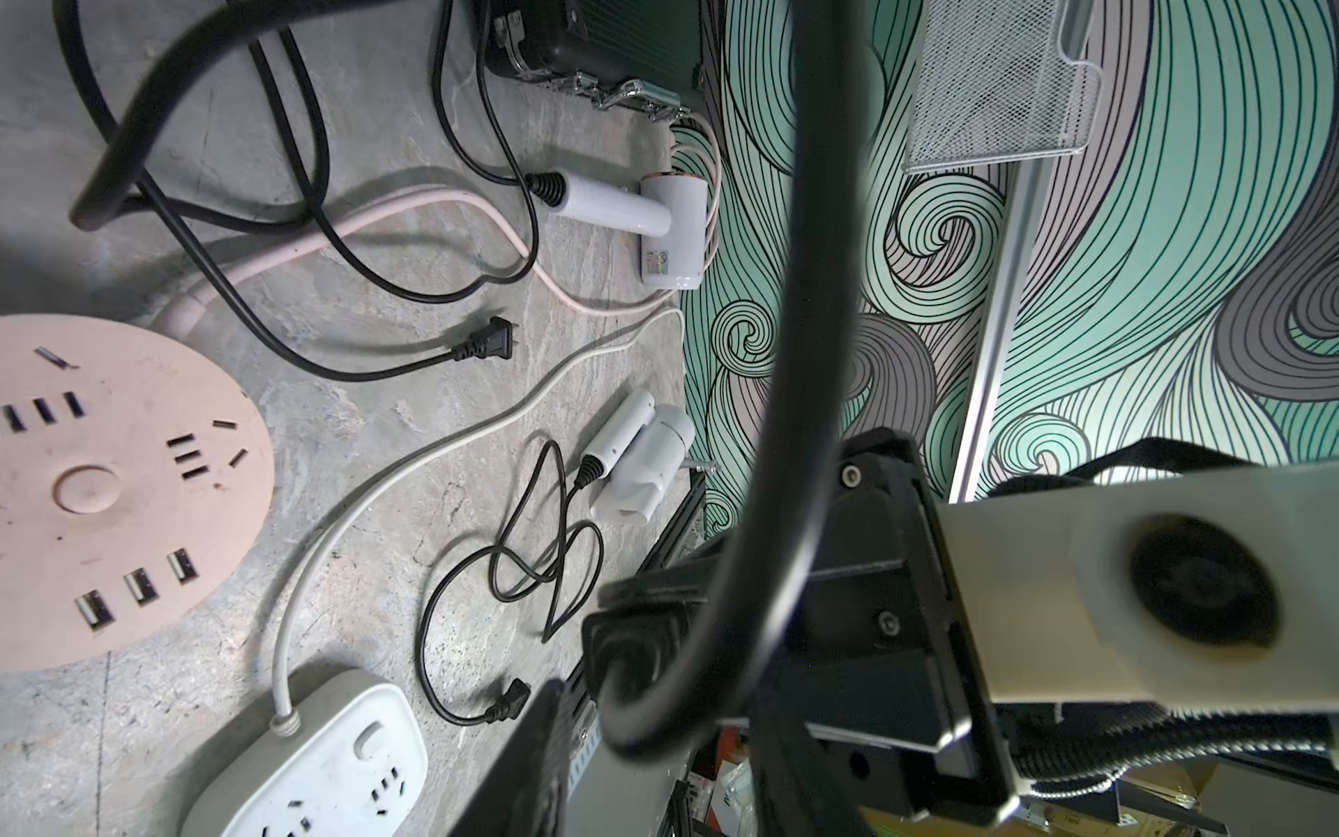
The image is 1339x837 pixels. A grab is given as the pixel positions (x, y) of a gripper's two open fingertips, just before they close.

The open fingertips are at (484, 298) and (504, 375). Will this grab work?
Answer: Yes

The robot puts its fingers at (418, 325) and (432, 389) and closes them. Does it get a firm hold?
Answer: No

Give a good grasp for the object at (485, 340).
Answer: [[485, 304], [490, 370]]

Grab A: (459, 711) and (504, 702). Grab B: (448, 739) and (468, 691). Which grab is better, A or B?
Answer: B

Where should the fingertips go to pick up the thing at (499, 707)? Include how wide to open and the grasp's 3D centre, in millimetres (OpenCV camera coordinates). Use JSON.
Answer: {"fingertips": [[456, 736], [471, 694]], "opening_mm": 27, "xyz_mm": [-149, 204, 356]}

